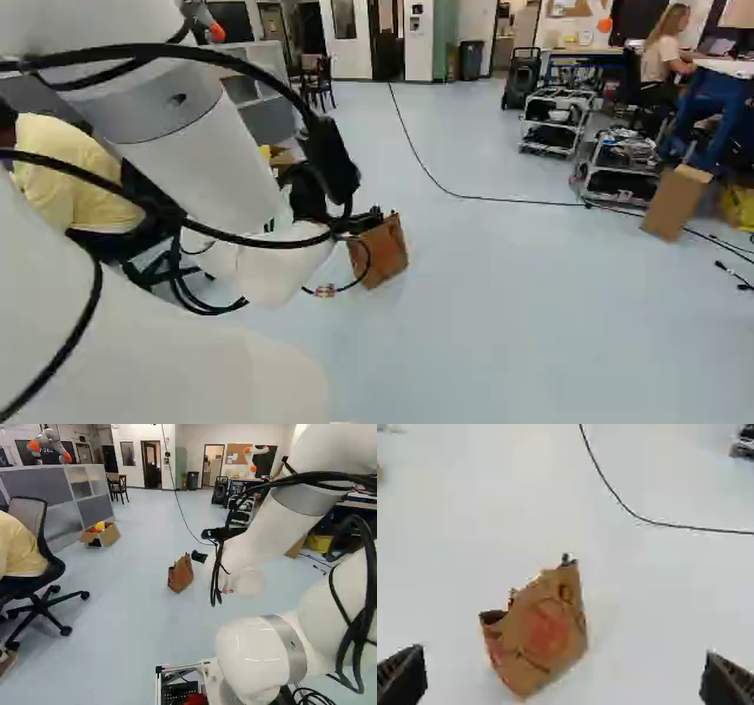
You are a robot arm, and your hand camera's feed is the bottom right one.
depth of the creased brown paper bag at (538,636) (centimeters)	107.5
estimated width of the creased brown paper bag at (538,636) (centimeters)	35.1
